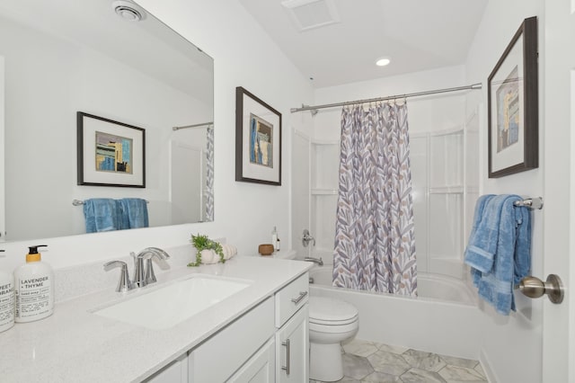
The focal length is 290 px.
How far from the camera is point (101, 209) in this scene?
1.06 m

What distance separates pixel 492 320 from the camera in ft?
5.85

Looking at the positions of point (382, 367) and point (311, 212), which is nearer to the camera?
point (382, 367)

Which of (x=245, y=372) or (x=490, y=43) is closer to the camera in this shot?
(x=245, y=372)

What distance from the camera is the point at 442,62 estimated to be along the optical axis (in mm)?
2713

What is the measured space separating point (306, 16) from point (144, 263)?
1.86m

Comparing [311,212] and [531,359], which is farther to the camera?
[311,212]

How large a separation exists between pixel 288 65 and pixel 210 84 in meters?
1.27

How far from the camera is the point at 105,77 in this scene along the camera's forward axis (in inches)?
41.9

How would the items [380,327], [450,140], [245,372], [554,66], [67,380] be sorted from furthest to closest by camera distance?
[450,140]
[380,327]
[245,372]
[554,66]
[67,380]

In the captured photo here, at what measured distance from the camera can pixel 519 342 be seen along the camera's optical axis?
139 cm

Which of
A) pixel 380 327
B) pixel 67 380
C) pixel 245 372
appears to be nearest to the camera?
pixel 67 380

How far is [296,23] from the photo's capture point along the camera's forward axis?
208 centimetres

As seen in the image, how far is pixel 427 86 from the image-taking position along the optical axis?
2893mm

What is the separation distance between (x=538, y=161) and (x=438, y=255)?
2.02 m

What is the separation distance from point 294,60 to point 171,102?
1642 mm

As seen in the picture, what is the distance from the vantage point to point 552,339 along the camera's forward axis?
61 cm

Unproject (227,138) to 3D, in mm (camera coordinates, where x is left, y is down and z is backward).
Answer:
(364, -326, -1768)

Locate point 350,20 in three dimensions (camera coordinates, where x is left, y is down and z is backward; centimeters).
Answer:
(-45, -122, -206)

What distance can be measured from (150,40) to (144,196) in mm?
685

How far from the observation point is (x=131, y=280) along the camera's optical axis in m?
1.09

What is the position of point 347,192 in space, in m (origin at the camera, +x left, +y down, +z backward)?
(-0.54, 0.01, -2.61)

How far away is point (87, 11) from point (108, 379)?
1.16 meters
